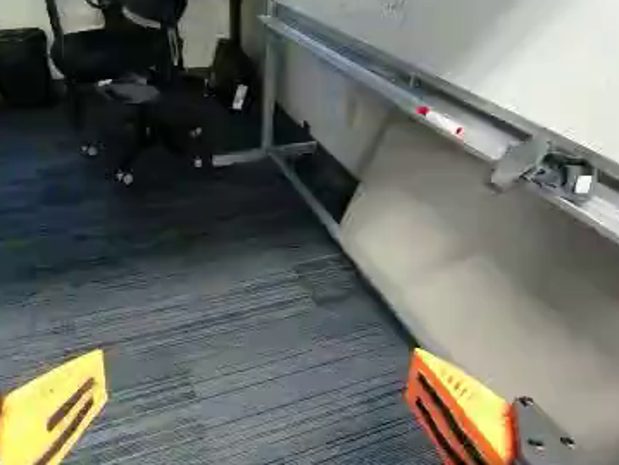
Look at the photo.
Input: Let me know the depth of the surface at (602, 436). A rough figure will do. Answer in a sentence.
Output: From where the picture was taken, the surface at (602, 436) is about 87 cm away.
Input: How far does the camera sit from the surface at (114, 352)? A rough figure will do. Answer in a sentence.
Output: The distance from the camera to the surface at (114, 352) is 112 cm.
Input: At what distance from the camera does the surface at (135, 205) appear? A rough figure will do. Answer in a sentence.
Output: The surface at (135, 205) sits 172 cm from the camera.
